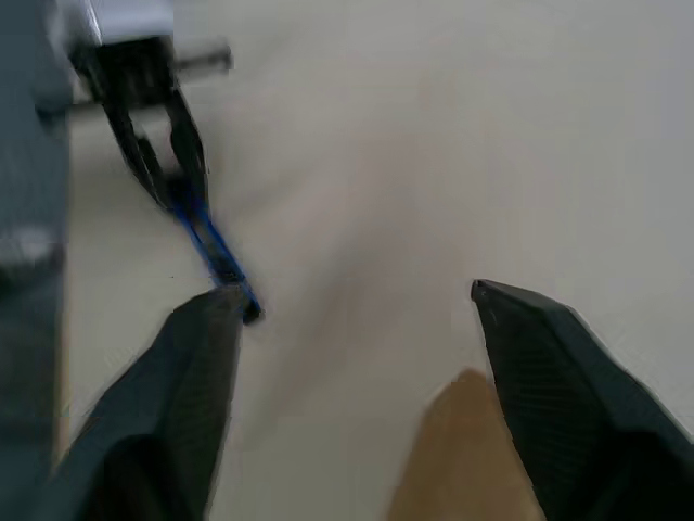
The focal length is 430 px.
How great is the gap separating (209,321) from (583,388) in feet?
0.196

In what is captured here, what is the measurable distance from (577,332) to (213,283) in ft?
0.638

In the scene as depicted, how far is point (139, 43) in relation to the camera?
0.661 feet

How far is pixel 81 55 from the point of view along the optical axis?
0.646 feet

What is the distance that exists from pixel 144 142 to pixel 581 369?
230mm

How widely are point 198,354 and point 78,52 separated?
7.75 inches

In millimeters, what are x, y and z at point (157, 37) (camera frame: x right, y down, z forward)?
(-88, -107, 206)

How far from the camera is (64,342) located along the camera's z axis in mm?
212

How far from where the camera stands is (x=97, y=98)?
21.5 cm

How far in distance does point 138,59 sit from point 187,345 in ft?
0.629

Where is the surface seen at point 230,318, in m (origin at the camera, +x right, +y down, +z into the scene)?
(-0.022, 0.012, 0.088)

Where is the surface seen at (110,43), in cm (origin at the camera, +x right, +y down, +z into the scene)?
(-10.4, -9.8, 19.4)

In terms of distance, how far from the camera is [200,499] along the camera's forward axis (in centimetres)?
6.8

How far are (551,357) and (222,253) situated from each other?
193 mm

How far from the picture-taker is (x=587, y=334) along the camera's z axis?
69mm

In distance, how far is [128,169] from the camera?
271 mm

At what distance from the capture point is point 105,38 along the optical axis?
0.631 ft

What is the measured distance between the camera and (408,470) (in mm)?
161
